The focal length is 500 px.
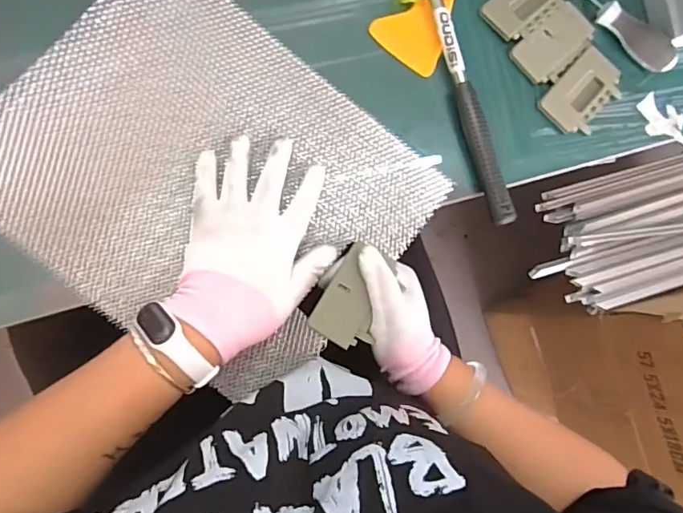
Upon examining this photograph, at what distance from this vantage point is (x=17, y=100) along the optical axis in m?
0.380

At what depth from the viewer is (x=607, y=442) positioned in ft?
2.344

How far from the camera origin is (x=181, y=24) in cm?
41.7

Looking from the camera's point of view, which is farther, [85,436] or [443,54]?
[443,54]

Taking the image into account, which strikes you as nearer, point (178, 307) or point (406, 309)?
point (178, 307)

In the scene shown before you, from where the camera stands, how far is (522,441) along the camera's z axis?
402mm

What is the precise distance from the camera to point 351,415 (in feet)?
1.104

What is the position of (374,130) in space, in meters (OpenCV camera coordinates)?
(0.030, -0.115, 0.448)

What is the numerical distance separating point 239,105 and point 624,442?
0.655 m

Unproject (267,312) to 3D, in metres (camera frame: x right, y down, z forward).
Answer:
(-0.057, 0.042, 0.380)

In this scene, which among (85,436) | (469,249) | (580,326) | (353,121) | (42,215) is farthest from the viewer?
(469,249)

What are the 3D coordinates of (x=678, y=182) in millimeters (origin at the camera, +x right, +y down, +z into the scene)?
(451, -100, 670)

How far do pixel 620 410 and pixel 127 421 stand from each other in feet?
2.029

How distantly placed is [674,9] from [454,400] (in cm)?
42.7

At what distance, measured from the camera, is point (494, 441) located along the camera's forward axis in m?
0.405

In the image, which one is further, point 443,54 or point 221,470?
point 443,54

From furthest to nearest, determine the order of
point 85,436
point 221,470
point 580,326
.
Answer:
point 580,326
point 85,436
point 221,470

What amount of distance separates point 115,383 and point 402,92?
0.894m

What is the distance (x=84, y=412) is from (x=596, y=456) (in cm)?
39.4

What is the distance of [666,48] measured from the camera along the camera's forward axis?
478 millimetres

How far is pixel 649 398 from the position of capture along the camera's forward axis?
0.615 m

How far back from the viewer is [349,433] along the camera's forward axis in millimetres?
314
